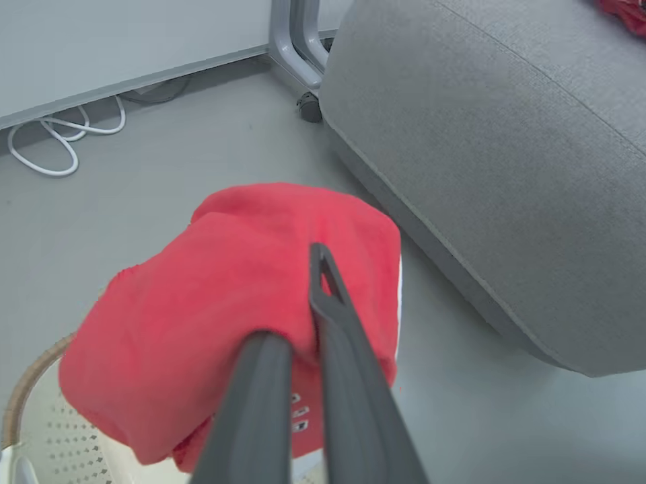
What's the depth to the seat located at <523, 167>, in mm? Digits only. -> 327
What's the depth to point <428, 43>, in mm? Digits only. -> 357
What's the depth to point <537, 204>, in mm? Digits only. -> 329
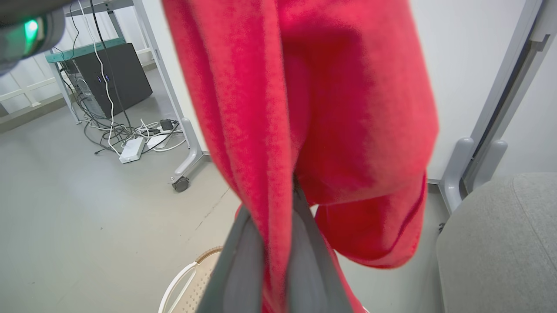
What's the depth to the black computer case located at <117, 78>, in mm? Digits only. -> 1678
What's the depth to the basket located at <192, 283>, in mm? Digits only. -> 449
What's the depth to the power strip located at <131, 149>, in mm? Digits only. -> 1156
